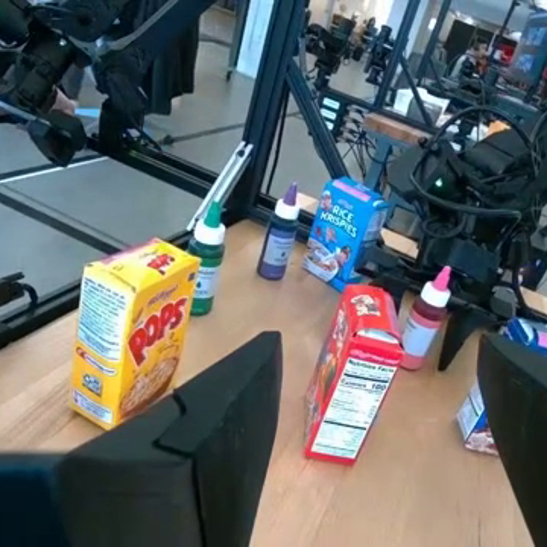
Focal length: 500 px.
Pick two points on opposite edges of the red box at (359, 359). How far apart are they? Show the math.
True size ≈ 13.9 cm
Endpoints: (324, 459), (384, 290)
Size in pixels = √((384 − 324)² + (459 − 290)²) = 179 px
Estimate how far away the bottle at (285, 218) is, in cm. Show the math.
True size ≈ 12.1 cm
Endpoints: (269, 279), (295, 182)
Size in pixels = √((295 − 269)² + (279 − 182)²) = 100 px
Distance from the camera = focal length × true size ÷ size in pixels = 500 × 12.1 ÷ 100 = 60.5 cm
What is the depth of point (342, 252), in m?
0.617
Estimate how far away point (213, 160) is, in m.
3.266
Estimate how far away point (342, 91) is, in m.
2.169
